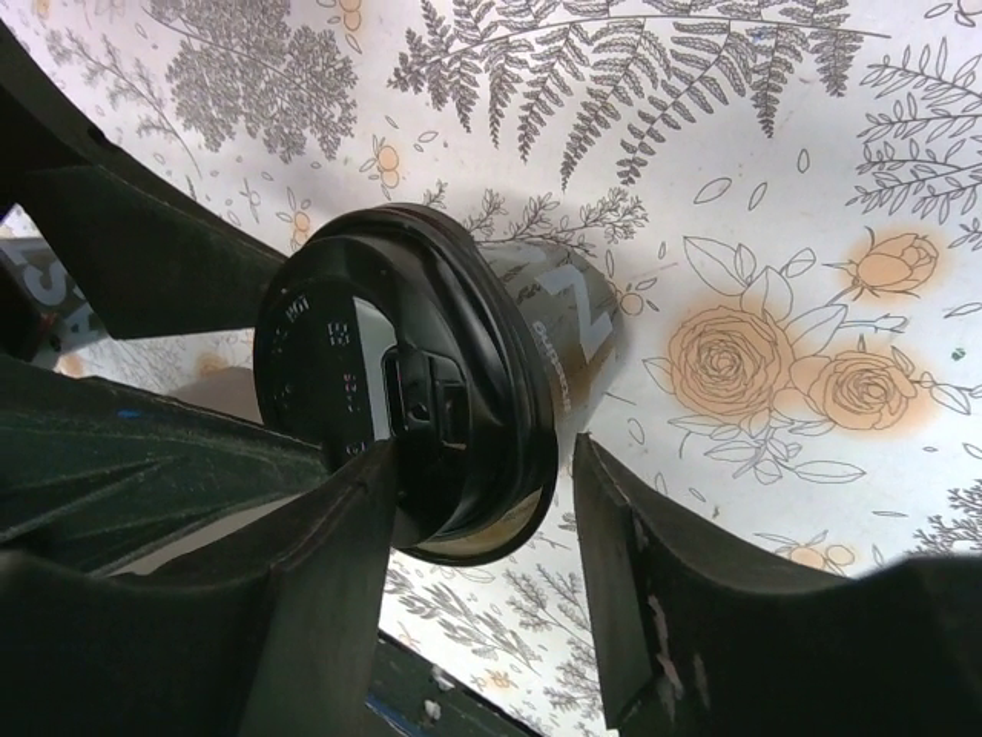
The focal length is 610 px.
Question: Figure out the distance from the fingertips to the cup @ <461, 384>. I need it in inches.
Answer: 1.0 in.

